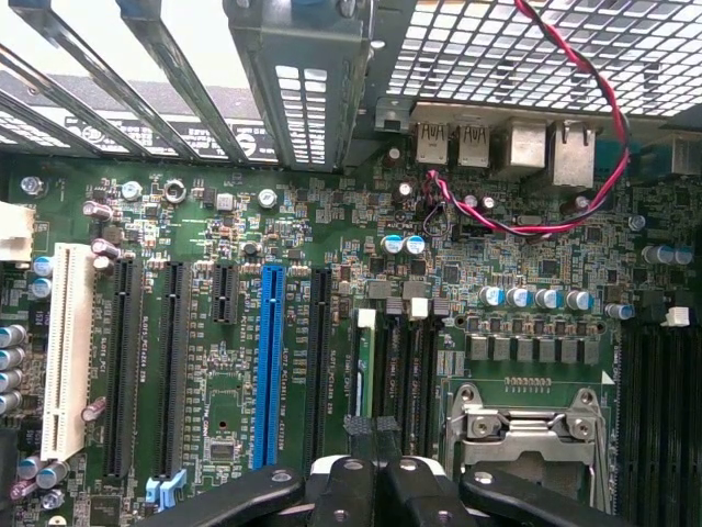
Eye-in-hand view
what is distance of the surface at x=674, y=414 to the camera 199 millimeters.
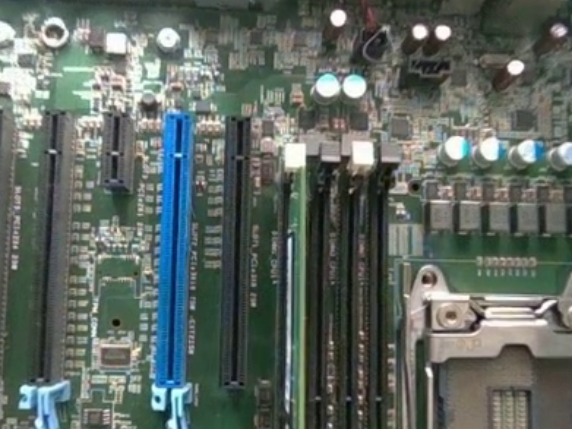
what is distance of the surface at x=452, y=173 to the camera 211 millimeters.
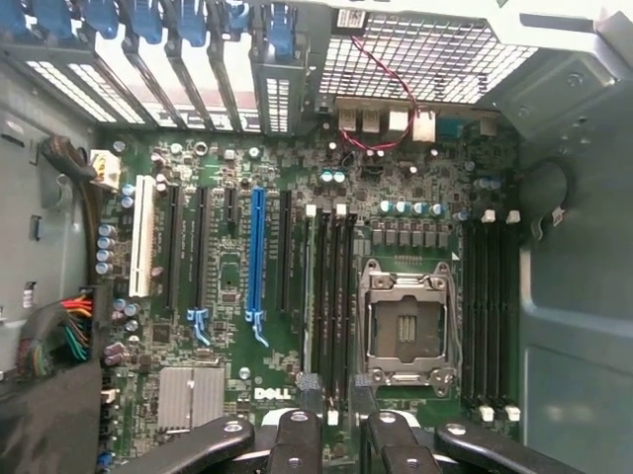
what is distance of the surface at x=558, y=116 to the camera 232 millimeters.
